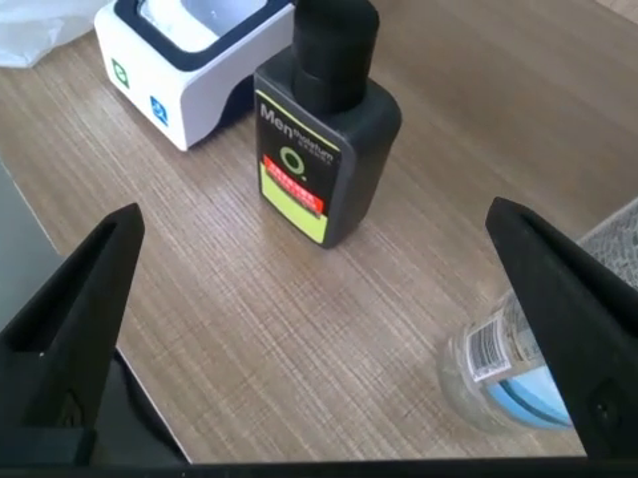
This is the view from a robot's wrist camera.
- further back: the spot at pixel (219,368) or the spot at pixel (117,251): spot at pixel (219,368)
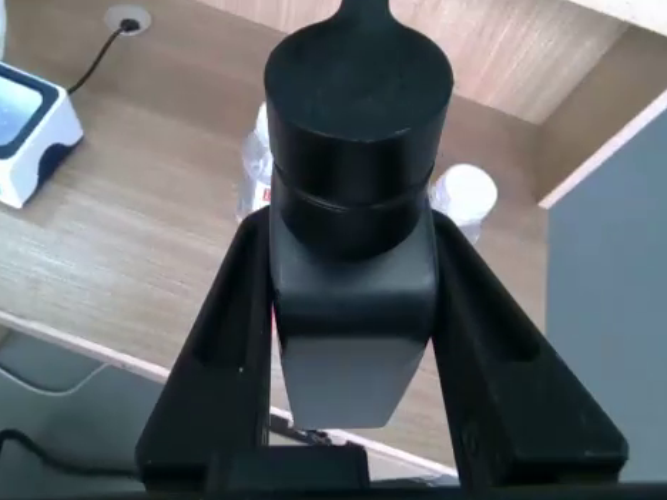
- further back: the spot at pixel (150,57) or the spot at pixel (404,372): spot at pixel (150,57)
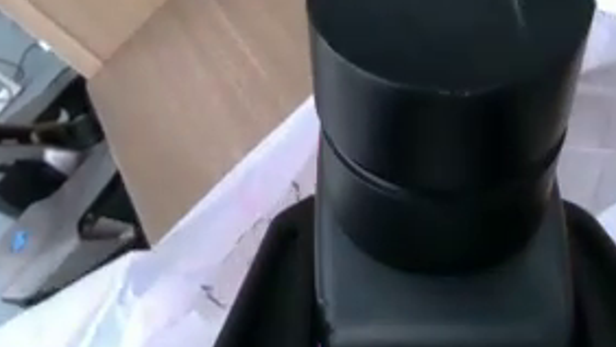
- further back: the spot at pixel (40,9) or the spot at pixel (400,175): spot at pixel (40,9)
